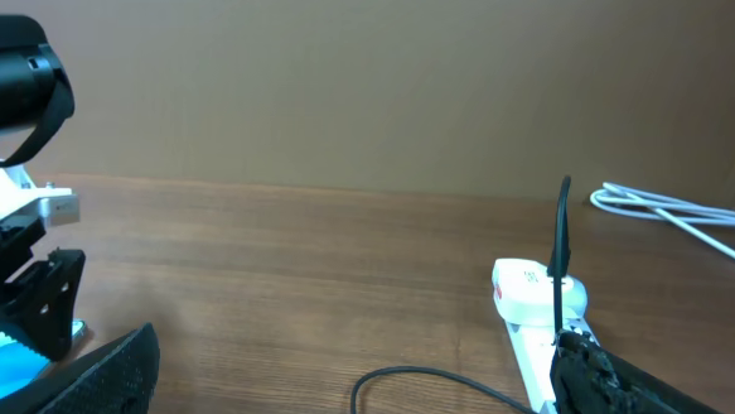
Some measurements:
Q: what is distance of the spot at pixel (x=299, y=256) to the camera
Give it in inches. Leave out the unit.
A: 18.3
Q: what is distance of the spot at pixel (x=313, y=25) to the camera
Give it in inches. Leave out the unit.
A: 21.3
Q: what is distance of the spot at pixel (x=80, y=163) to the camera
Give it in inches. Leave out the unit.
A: 25.5
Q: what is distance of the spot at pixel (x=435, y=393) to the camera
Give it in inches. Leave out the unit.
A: 12.2
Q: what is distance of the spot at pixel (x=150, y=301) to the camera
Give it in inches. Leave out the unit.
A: 15.2
